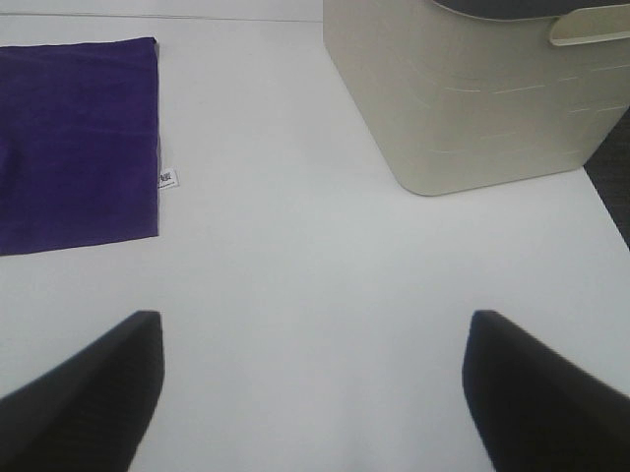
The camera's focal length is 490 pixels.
pixel of the tag: (169, 177)
range to pixel (94, 390) (cm): 8.7
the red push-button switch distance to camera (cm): not visible
